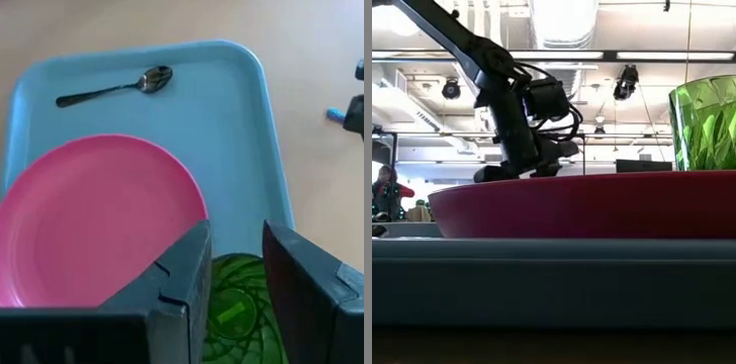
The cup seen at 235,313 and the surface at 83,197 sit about 23 cm from each other.
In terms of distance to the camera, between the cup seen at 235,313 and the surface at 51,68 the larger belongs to the surface at 51,68.
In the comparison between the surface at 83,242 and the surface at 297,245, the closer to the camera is the surface at 297,245.
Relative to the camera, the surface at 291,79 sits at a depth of 49 cm.
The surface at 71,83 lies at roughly 51 cm from the camera.
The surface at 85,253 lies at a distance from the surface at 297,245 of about 36 cm.
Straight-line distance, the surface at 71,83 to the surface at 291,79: 32 cm.
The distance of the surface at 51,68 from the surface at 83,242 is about 27 cm.
